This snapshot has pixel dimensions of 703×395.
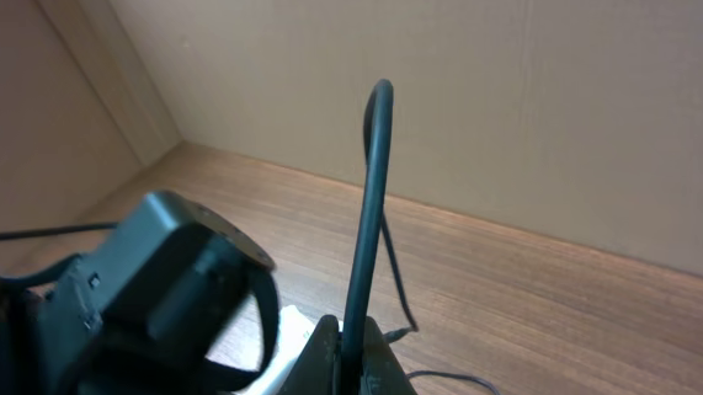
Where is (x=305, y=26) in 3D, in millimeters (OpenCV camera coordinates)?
(-60, -225, 519)

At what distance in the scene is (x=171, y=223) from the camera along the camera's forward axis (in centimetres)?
16.3

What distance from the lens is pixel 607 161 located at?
1.379 feet

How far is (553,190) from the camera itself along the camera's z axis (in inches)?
18.99

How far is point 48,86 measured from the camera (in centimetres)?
66.4

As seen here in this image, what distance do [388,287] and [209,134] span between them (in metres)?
0.55

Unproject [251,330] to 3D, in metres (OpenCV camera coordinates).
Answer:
(-0.128, 0.171, 0.516)

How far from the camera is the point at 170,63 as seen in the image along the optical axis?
0.76 metres

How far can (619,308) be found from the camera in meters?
0.45

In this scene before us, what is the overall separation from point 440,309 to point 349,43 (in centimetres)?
34.9

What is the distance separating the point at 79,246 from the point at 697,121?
0.88m

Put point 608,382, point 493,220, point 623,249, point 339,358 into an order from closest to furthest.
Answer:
1. point 339,358
2. point 608,382
3. point 623,249
4. point 493,220

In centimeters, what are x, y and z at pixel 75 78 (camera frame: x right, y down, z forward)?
(-49.0, -21.2, 69.6)

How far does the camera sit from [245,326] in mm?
521

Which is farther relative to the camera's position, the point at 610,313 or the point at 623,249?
the point at 623,249

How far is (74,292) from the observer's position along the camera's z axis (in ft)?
0.55

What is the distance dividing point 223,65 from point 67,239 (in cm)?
43.4

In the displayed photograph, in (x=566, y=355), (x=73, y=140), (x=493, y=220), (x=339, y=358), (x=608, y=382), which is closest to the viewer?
(x=339, y=358)

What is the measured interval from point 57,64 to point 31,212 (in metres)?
0.26

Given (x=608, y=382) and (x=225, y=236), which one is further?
(x=608, y=382)

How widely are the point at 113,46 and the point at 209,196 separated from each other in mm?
335

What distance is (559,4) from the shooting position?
345 millimetres

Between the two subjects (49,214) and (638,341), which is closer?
(638,341)
